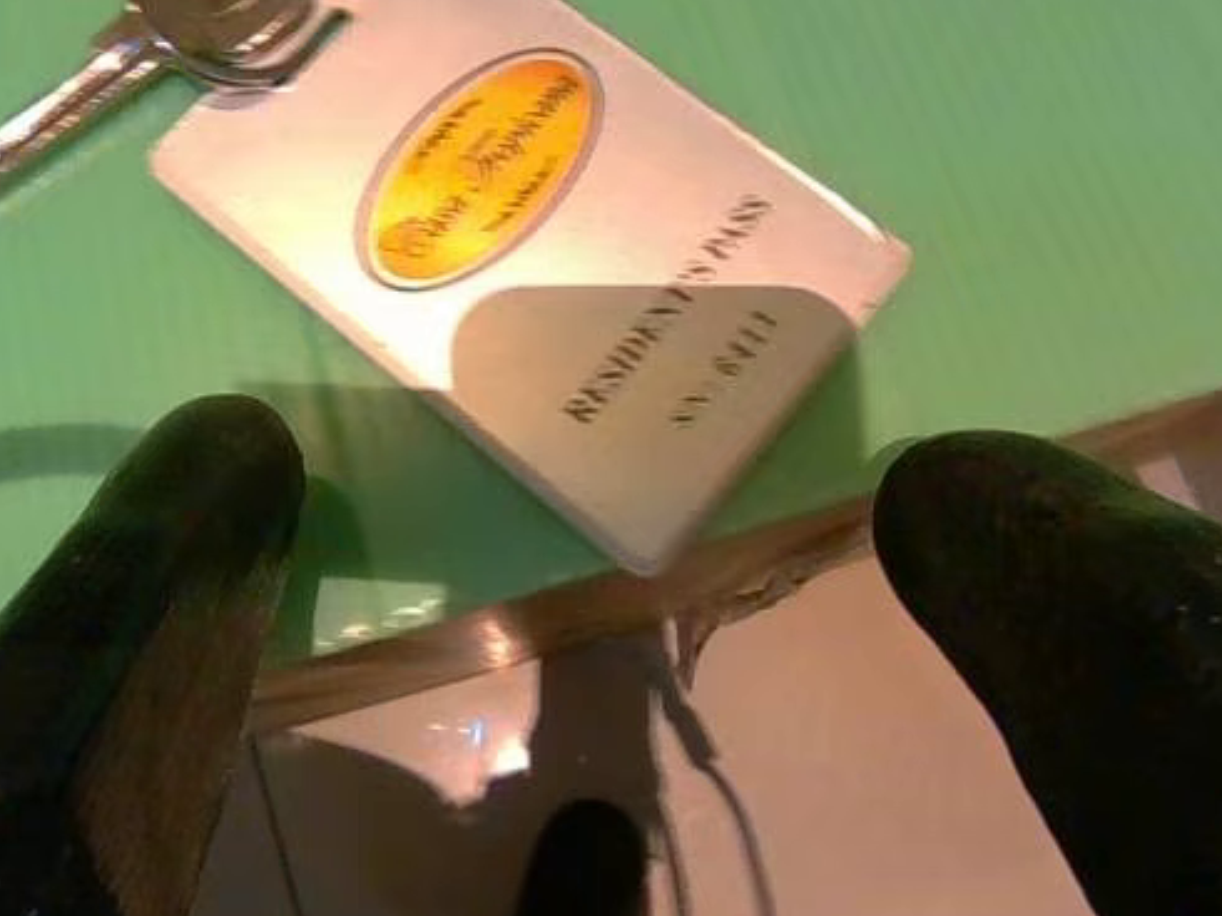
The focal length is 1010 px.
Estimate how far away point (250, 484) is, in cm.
8.8
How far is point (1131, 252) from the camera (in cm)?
12.3
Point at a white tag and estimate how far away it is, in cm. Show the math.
Location: (538, 207)
Opposite edges: (395, 374), (649, 67)
Size in pixels = sqrt((649 - 395)**2 + (374 - 67)**2) = 398 px
Actual size ~ 5.4 cm
Distance from the camera = focal length * actual size / size in pixels = 1010 * 5.4 / 398 = 13.7 cm
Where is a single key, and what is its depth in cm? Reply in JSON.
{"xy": [153, 21], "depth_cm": 13.2}
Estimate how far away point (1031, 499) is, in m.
0.08
